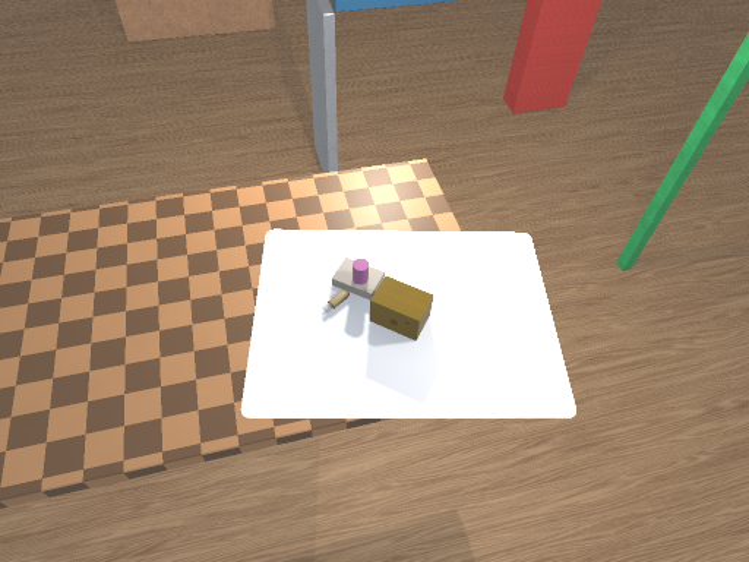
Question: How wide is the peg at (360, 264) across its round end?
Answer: 2.9 cm.

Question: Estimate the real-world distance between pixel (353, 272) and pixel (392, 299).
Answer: 9.9 cm.

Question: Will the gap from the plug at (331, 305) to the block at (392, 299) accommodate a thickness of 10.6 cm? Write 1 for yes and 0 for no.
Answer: 0

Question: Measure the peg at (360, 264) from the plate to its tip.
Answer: 4.0 cm.

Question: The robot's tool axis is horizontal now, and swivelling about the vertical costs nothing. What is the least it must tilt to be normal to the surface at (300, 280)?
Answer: 90 deg.

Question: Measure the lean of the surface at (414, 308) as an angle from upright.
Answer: 89 deg.

